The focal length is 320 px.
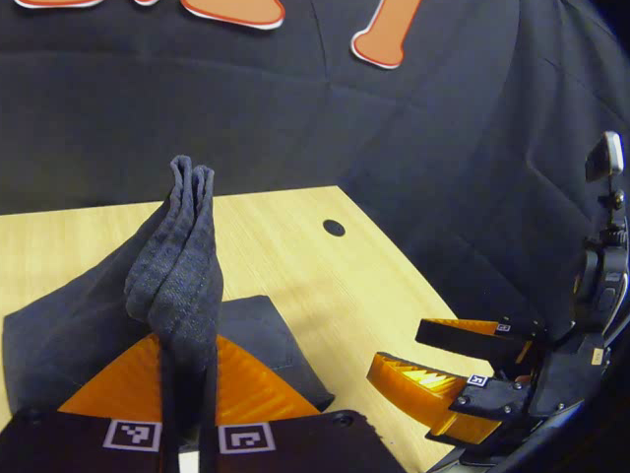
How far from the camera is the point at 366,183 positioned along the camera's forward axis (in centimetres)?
84.0

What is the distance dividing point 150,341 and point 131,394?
1.76 inches

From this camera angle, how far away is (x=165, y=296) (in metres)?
0.118

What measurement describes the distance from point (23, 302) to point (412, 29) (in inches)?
35.59

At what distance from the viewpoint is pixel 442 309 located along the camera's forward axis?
0.676m

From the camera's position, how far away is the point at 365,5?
418mm

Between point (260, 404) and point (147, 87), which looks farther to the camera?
point (147, 87)

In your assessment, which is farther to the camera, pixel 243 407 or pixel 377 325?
pixel 377 325

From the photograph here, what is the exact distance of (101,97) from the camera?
0.329 m

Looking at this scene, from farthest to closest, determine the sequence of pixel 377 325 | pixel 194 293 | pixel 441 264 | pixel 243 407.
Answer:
pixel 441 264 → pixel 377 325 → pixel 194 293 → pixel 243 407

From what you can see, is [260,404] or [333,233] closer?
[260,404]

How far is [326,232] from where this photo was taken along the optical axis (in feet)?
2.299

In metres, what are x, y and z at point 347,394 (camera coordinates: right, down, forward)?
(0.076, 0.271, 0.435)

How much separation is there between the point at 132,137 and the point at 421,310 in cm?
67.7

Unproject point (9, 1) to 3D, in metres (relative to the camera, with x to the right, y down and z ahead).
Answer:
(-0.311, -0.320, 0.126)

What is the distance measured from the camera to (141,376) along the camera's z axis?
0.093m

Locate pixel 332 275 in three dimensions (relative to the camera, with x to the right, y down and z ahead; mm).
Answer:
(36, 84, 610)

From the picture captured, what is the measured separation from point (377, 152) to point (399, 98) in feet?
0.542

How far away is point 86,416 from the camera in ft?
0.187

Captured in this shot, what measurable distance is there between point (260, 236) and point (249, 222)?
44 millimetres

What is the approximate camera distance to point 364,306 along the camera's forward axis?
0.585m

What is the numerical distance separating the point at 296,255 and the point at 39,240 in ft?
1.564

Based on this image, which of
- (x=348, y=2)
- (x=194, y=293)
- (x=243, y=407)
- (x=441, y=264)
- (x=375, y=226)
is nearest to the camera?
(x=243, y=407)
